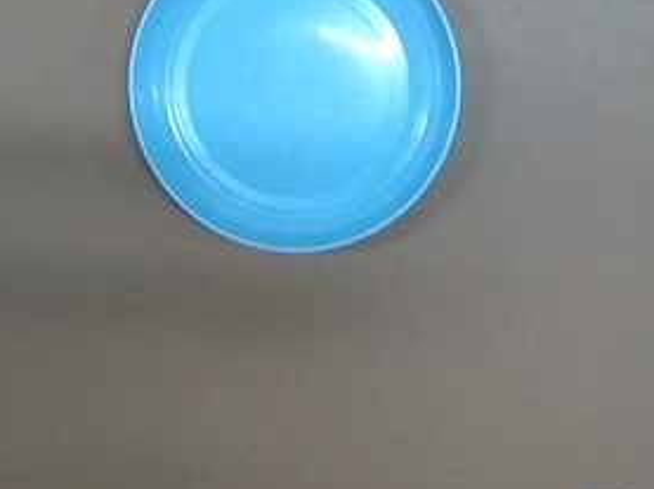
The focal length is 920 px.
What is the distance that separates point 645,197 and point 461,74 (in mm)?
139

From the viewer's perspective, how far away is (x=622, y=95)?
550 mm

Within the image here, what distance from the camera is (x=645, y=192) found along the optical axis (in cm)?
56.1

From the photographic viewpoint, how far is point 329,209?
565 mm

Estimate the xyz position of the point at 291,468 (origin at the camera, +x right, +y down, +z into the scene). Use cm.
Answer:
(-2.2, 14.6, 61.0)

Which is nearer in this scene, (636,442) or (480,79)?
(480,79)

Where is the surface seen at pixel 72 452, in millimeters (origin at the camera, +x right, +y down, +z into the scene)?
(-166, 135, 617)

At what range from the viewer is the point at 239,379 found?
23.63 inches

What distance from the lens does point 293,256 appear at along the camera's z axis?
1.910 ft

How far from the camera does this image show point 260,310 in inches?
23.25

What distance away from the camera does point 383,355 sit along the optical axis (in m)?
0.591

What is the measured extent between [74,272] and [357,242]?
0.596 ft

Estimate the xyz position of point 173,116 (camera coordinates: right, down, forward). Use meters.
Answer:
(-0.093, -0.078, 0.559)

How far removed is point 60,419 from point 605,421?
0.354m

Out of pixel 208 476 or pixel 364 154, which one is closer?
pixel 364 154

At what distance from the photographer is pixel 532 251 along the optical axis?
0.572m

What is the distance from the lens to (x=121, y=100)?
0.569 m

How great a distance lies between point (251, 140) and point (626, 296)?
25.6cm

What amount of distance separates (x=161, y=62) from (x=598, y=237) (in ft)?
0.953

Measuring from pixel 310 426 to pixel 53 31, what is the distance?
29.7cm
